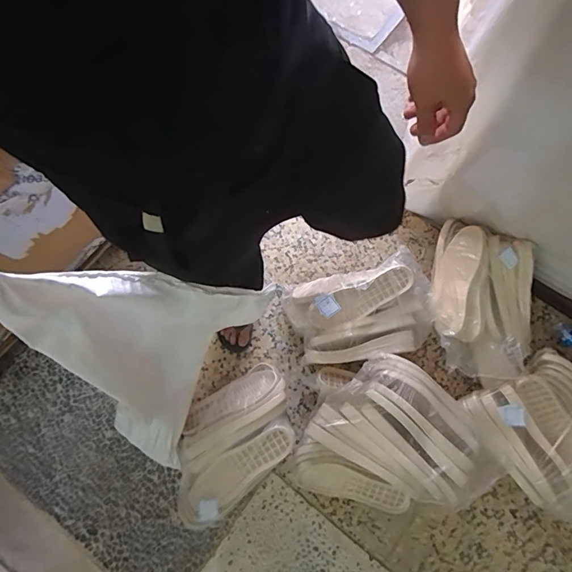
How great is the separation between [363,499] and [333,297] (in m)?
0.52

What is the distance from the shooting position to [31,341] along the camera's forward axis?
2.346 ft

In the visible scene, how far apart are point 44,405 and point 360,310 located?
930 millimetres

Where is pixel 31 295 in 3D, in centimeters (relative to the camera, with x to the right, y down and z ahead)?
(-38.1, 1.5, 64.0)

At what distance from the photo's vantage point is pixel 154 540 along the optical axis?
111.5 cm

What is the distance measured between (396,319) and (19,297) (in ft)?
2.81

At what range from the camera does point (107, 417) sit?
1.20 metres

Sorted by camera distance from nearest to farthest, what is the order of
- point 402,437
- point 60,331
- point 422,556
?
point 60,331, point 402,437, point 422,556

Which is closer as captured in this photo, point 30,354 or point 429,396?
point 429,396

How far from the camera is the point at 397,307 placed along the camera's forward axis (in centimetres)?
113.8

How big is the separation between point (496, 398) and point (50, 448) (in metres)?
1.21

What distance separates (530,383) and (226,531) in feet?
2.89

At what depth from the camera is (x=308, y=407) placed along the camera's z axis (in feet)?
3.88

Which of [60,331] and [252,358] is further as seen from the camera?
[252,358]

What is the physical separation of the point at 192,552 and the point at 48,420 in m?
0.54

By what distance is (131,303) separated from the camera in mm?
822

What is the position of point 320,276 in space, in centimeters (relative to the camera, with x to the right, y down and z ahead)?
(10.2, -2.9, 126.7)

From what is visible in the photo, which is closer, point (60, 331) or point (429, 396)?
point (60, 331)

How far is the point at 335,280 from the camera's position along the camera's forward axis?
1.19 meters

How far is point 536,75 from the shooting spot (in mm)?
689

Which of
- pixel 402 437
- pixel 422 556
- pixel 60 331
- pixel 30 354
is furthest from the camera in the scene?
pixel 30 354

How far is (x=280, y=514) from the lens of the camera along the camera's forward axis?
1127mm

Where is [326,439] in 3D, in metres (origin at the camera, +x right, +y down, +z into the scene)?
(0.095, 0.365, 1.016)
